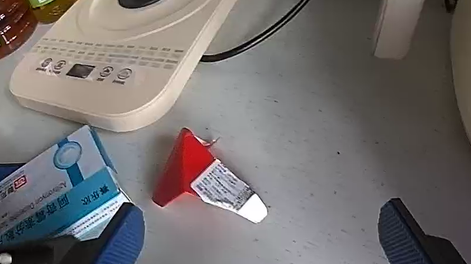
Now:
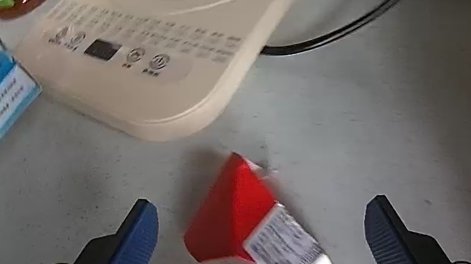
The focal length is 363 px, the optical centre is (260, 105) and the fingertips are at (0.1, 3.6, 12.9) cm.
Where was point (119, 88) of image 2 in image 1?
[95, 97]
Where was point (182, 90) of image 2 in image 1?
[142, 92]
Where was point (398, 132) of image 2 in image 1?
[311, 105]
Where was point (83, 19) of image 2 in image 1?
[62, 50]
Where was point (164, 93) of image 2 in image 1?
[129, 95]
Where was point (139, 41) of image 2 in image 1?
[108, 62]
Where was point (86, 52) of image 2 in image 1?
[67, 74]
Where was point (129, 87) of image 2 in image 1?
[102, 95]
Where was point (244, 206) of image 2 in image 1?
[191, 162]
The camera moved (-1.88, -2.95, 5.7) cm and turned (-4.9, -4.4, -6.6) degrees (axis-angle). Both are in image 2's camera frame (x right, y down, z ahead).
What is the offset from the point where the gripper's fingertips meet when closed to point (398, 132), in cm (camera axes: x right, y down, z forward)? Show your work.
Match in image 1: (311, 105)
Lens distortion: too large to triangulate
Estimated depth ~ 18.1 cm
Right of the camera ~ 7.3 cm
Down from the camera ~ 1.4 cm
Offset = (right, down, depth) - fingertips = (7.3, 1.4, 18.1) - (0.1, 3.6, 12.9) = (7.2, -2.2, 5.2) cm
Would the fingertips close on that exact spot? no
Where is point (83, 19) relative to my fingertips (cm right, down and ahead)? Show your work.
Match in image 1: (62, 50)
Lens distortion: too large to triangulate
Estimated depth ~ 22.4 cm
Right of the camera ~ -12.2 cm
Down from the camera ~ -6.0 cm
Offset = (right, down, depth) - fingertips = (-12.2, -6.0, 22.4) - (0.1, 3.6, 12.9) = (-12.3, -9.6, 9.5) cm
Would the fingertips close on that exact spot? no
